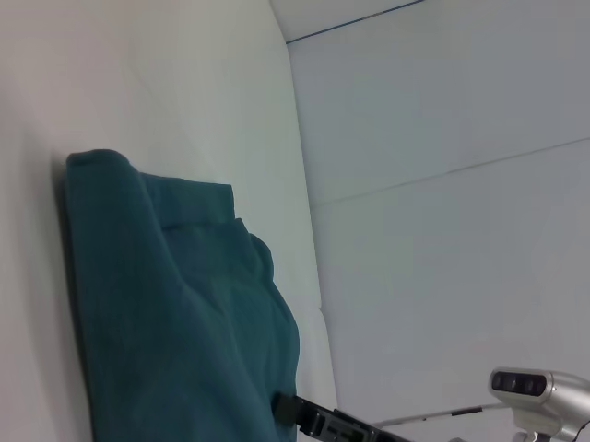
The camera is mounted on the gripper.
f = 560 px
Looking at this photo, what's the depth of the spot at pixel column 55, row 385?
Somewhere near 23.8 cm.
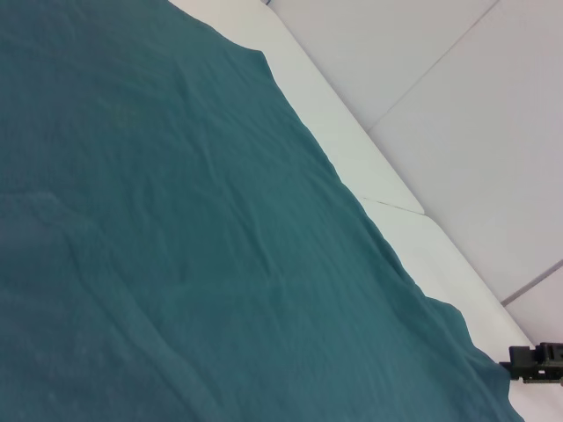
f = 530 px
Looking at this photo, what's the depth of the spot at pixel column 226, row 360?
Somewhere near 30.6 cm.
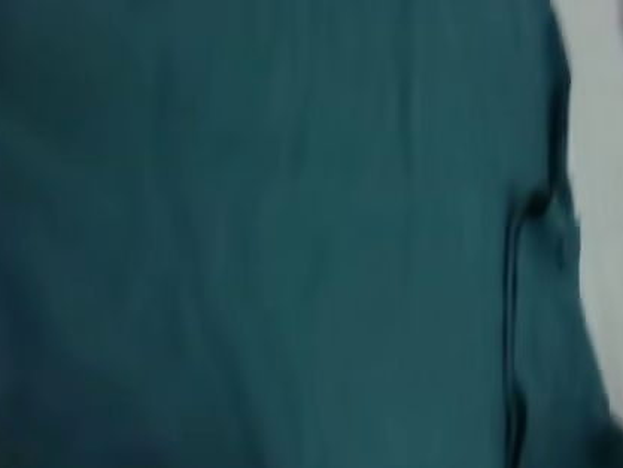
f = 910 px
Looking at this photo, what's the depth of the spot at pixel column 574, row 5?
Somewhere near 70.3 cm.
